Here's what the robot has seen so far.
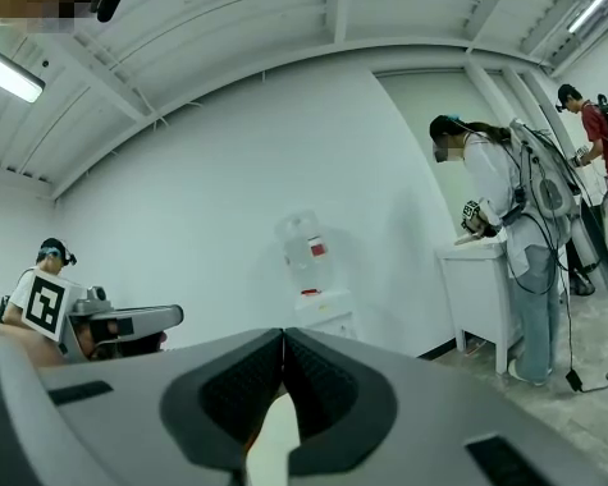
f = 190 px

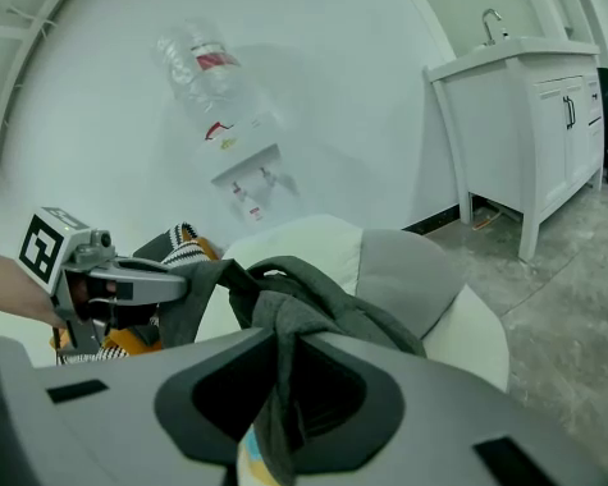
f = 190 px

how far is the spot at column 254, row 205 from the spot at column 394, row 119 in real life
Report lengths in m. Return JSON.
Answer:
{"result_m": 0.8}
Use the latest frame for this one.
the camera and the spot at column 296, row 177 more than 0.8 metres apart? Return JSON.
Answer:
{"result": false}
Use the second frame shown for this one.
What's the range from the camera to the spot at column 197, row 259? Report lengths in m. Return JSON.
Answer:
{"result_m": 0.8}
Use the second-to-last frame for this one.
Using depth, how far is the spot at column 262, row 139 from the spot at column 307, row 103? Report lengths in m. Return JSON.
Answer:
{"result_m": 0.5}
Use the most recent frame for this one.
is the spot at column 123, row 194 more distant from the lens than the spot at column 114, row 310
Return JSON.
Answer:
{"result": true}
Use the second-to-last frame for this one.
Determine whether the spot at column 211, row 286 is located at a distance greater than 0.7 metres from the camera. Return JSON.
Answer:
{"result": true}
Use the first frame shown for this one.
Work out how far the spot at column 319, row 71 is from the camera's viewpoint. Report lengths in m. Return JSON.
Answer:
{"result_m": 1.4}
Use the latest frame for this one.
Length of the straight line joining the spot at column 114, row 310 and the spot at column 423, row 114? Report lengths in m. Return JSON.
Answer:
{"result_m": 1.2}
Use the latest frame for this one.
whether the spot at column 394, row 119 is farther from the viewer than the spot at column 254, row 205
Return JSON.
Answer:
{"result": true}
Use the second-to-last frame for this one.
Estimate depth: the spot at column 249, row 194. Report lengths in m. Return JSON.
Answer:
{"result_m": 1.3}
